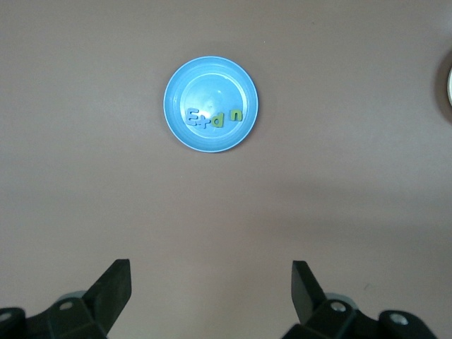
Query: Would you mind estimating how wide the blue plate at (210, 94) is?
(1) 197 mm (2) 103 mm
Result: (1) 197 mm
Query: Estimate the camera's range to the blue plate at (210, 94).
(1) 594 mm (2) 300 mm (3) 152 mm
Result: (1) 594 mm
